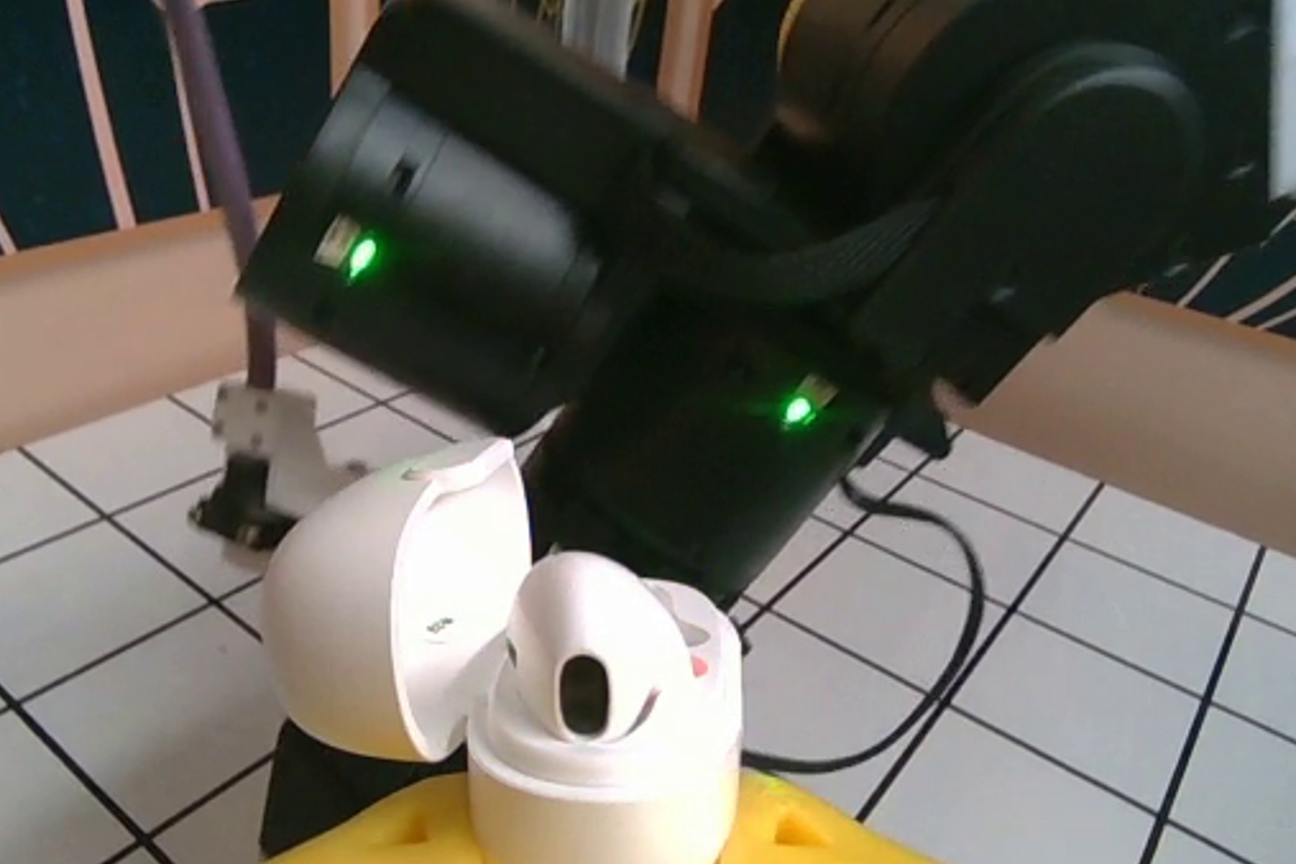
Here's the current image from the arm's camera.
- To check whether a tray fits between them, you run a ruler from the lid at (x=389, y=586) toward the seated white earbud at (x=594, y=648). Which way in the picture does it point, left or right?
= right
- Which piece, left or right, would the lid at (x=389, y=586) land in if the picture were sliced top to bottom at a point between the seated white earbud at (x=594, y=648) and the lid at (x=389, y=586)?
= left
